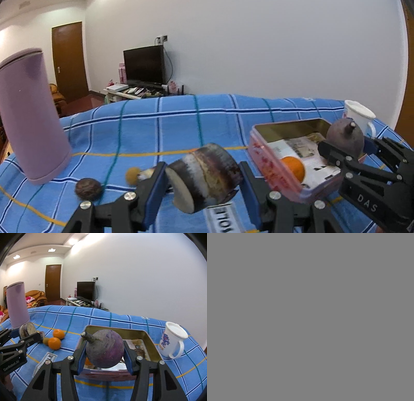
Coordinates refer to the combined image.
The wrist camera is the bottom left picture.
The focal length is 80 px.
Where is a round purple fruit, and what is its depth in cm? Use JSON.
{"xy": [104, 349], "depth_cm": 8.1}
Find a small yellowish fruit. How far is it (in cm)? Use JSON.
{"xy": [45, 340], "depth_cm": 19.2}
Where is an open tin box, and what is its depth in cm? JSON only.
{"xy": [151, 340], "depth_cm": 20.1}
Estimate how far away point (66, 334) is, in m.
0.261
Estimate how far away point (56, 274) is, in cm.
312.7
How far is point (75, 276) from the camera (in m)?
2.305
